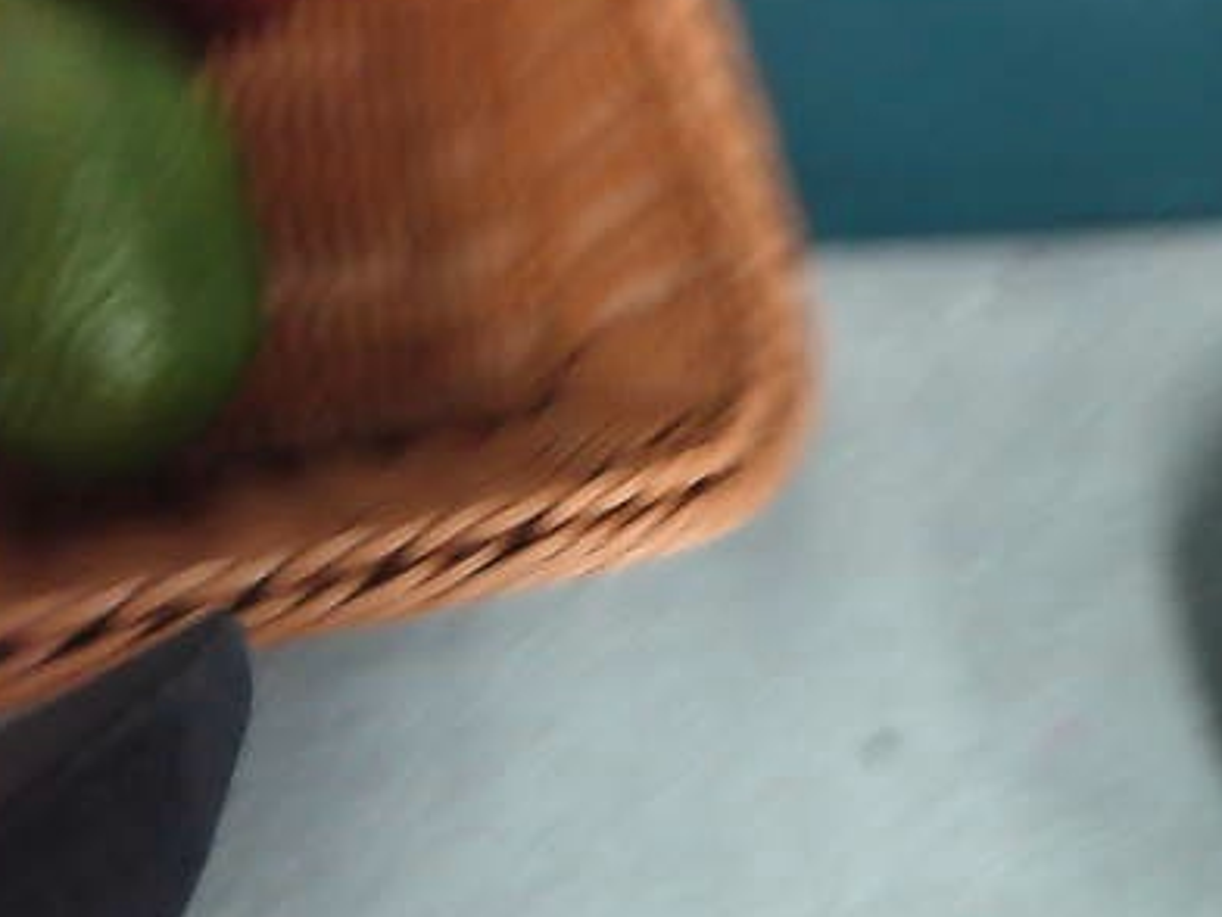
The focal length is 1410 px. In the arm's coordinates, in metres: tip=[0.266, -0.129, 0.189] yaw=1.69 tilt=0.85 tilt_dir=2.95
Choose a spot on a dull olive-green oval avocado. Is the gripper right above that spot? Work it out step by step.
Dull olive-green oval avocado: at (63, 216)
Going straight down, the gripper lands at: (500, 822)
Error right in the picture ≈ -0.084 m
Error up in the picture ≈ 0.084 m
Picture right, in the arm's axes = (cos(yaw), sin(yaw)) = (cos(1.69), sin(1.69)) = (-0.119, 0.993)
Picture up, in the arm's axes = (-sin(yaw), cos(yaw)) = (-0.993, -0.119)
Move = error right × picture right + error up × picture up = -0.084 × (-0.119, 0.993) + 0.084 × (-0.993, -0.119) = (-0.073, -0.093) m
Target = tip + move = (0.266, -0.129) + (-0.073, -0.093) = (0.193, -0.222) m
Length of the move = √((-0.073)² + (-0.093)²) = 0.118 m
Lined up (within 0.02 m)? 0.118 ≥ 0.02, so no
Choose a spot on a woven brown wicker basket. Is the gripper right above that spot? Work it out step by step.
Woven brown wicker basket: at (540, 460)
Going straight down, the gripper lands at: (500, 822)
Error right in the picture ≈ -0.003 m
Error up in the picture ≈ 0.058 m
Picture right, in the arm's axes = (cos(yaw), sin(yaw)) = (cos(1.69), sin(1.69)) = (-0.119, 0.993)
Picture up, in the arm's axes = (-sin(yaw), cos(yaw)) = (-0.993, -0.119)
Move = error right × picture right + error up × picture up = -0.003 × (-0.119, 0.993) + 0.058 × (-0.993, -0.119) = (-0.057, -0.010) m
Target = tip + move = (0.266, -0.129) + (-0.057, -0.010) = (0.209, -0.139) m
Length of the move = √((-0.057)² + (-0.010)²) = 0.058 m
Lined up (within 0.02 m)? 0.058 ≥ 0.02, so no
